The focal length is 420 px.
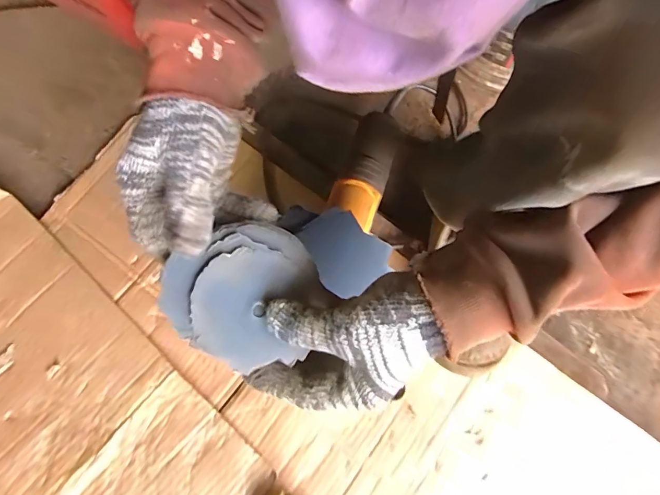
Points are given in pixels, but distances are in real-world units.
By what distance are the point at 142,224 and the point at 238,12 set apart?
0.17 metres

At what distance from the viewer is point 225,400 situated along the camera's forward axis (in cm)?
48.0

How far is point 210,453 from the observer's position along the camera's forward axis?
1.518 ft

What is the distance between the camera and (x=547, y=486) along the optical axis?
1.463ft

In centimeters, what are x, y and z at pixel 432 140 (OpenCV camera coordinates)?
(14.8, -15.5, 59.5)

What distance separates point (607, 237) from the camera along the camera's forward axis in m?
0.24

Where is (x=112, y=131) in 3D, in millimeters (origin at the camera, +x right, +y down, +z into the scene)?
(-290, -155, 575)

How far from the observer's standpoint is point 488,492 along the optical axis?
1.455ft

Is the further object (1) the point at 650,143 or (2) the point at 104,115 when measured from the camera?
(2) the point at 104,115

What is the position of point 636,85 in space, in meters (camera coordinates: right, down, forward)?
(0.109, -0.057, 0.142)

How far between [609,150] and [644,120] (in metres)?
0.02

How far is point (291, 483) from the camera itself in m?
0.46

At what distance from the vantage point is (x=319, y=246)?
432 millimetres

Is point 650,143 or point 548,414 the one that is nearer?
point 650,143

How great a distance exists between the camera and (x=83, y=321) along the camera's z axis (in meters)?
0.50

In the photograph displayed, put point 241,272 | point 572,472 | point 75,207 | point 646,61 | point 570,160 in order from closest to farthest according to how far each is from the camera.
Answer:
point 646,61 < point 570,160 < point 241,272 < point 572,472 < point 75,207

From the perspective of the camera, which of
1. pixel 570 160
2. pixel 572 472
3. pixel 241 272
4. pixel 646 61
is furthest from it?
pixel 572 472

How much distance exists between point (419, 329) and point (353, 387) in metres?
0.07

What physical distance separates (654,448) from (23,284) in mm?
755

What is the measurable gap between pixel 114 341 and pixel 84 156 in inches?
9.73

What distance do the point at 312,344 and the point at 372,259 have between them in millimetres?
161

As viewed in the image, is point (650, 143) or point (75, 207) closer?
point (650, 143)

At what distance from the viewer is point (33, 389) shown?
19.15 inches
